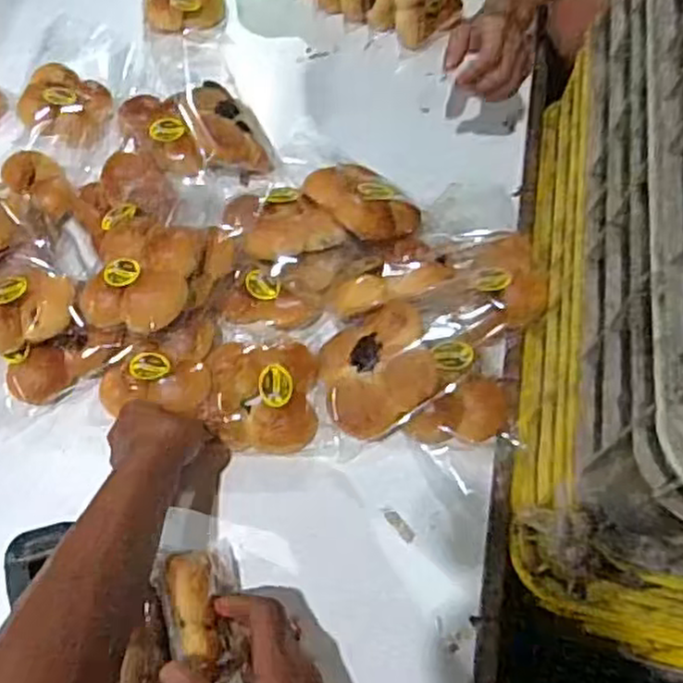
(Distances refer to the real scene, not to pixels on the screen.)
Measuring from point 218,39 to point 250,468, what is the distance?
0.60 metres

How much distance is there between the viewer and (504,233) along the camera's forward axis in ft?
2.65

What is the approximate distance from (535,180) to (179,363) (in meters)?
0.47

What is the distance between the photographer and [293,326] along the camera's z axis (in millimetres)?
712

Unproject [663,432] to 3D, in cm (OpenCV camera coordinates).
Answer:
(17.3, 5.1, 44.3)

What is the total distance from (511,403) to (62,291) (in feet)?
1.43

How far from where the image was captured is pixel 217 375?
66.5cm

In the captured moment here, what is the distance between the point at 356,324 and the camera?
0.69 metres

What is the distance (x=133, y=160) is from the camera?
0.76m

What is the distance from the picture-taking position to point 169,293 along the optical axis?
650mm

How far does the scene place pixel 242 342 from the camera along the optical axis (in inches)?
27.08

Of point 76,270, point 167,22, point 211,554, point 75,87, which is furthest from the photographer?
point 167,22

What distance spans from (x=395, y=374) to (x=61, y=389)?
0.31 meters

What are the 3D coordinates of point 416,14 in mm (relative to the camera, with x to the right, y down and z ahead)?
(88, -414, 933)

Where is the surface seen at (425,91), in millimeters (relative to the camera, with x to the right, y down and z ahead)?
(96, -311, 921)

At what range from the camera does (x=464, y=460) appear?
683 millimetres

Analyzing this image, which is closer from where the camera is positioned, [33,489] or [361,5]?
[33,489]

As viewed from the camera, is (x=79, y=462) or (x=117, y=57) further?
(x=117, y=57)

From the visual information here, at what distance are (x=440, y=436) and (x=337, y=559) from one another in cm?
14.7

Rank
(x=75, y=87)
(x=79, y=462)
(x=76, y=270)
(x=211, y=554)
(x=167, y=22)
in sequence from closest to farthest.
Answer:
(x=211, y=554) → (x=79, y=462) → (x=76, y=270) → (x=75, y=87) → (x=167, y=22)

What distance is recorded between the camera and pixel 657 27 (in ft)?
2.02

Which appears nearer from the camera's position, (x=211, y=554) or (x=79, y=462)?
(x=211, y=554)

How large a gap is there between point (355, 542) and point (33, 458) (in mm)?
307
